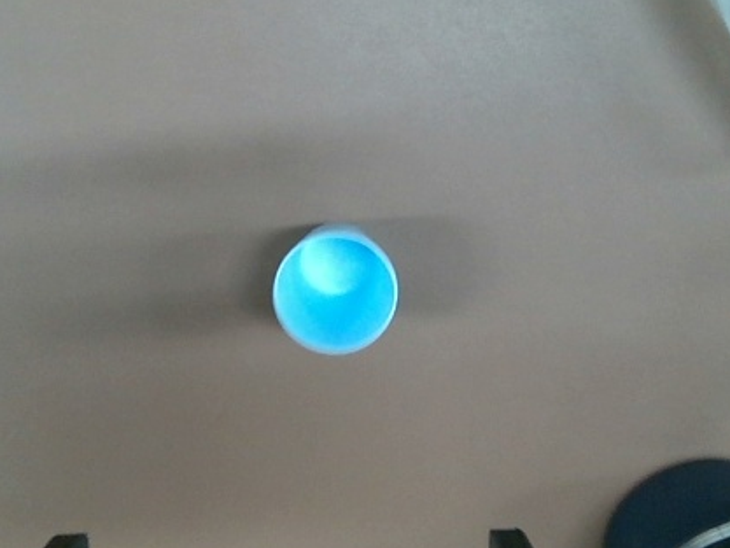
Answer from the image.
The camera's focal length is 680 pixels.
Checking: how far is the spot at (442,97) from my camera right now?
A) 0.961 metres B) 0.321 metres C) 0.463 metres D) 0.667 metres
C) 0.463 metres
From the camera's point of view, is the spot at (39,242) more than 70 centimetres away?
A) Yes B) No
B) No
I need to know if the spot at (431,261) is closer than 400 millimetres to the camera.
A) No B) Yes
A) No
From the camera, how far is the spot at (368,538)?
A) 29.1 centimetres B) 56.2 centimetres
B) 56.2 centimetres
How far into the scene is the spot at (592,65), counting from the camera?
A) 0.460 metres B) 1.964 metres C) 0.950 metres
A) 0.460 metres
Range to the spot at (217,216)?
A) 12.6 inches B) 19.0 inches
B) 19.0 inches
